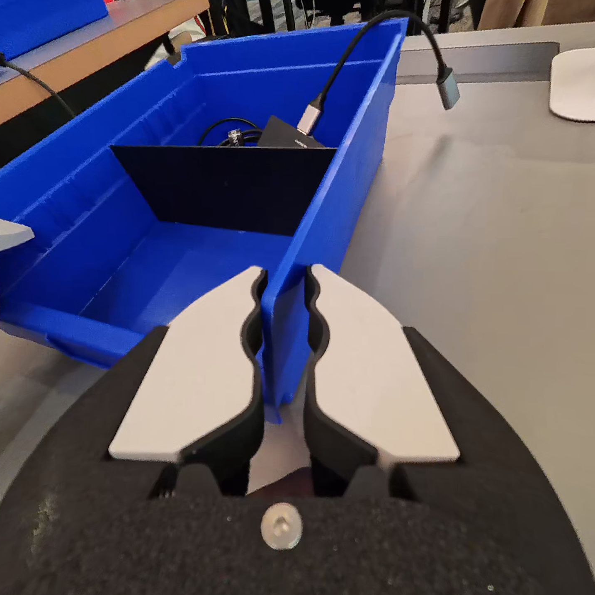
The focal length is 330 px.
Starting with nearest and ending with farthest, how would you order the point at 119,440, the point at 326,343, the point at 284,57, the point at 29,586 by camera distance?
1. the point at 29,586
2. the point at 119,440
3. the point at 326,343
4. the point at 284,57

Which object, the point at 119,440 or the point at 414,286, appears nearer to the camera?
the point at 119,440

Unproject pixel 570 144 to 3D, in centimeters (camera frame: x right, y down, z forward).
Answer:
(23.3, -13.0, 29.3)

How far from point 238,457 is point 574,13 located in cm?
164.0

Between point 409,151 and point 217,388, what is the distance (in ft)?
1.062

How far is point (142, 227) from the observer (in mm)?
298

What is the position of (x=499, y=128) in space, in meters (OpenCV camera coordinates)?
(0.194, -0.161, 0.327)

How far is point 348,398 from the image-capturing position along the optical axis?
0.074 m

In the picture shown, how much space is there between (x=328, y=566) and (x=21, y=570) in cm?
4.4

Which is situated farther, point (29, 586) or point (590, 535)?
point (590, 535)

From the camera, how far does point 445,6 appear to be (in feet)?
6.479

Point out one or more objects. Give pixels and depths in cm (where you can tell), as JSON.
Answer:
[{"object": "short braided cable", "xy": [339, 66]}, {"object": "grey plug", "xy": [448, 87], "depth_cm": 31.7}]

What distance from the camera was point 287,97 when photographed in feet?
1.055

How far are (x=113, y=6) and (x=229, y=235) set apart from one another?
0.716m

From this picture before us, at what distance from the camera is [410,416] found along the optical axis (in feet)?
0.232

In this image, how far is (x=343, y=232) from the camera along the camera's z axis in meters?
0.211

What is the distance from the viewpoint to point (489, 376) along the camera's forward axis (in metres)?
0.180

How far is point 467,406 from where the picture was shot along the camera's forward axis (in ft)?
0.241
